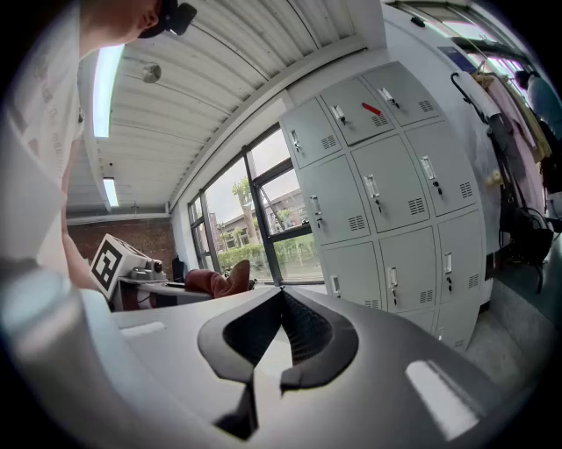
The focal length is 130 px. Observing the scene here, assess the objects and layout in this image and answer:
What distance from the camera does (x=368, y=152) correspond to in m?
0.521

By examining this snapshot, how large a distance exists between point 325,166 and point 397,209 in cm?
40.6

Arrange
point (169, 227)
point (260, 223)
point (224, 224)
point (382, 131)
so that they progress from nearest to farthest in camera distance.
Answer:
1. point (382, 131)
2. point (260, 223)
3. point (224, 224)
4. point (169, 227)

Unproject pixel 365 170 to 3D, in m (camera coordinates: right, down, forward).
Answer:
(0.388, -0.247, 0.539)

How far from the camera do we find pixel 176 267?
327.2 cm

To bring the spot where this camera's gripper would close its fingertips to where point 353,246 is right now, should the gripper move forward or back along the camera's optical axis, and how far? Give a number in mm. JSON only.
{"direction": "forward", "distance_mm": 494}

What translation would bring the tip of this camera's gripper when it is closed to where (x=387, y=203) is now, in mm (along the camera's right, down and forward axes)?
(475, -139, 393)

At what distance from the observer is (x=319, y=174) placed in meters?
0.670

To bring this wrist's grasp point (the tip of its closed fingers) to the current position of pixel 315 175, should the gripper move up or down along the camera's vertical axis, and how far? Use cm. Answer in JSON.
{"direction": "up", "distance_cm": 30.8}

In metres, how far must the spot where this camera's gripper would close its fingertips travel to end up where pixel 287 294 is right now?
0.016

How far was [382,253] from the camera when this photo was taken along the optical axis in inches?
20.63

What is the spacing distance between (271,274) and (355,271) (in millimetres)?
1422

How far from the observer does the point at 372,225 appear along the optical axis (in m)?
0.545

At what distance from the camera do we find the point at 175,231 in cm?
356.7

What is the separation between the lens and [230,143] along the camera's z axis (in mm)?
1867

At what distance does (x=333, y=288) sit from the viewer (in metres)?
0.667

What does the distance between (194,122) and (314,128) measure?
6.213 ft

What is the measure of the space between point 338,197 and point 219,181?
2.674 metres

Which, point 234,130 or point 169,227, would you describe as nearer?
point 234,130

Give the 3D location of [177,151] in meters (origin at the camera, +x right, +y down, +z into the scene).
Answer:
(-1.863, -1.280, 1.820)

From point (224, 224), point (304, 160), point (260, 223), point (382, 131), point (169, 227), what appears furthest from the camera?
point (169, 227)

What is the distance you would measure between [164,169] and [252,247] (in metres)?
2.452

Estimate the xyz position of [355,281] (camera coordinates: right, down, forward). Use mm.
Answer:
(371, 303, 600)

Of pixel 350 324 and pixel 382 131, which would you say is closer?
pixel 350 324

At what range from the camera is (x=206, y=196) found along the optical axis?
2.979 metres

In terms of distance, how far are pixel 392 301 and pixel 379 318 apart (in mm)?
741

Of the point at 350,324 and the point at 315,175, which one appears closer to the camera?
the point at 350,324
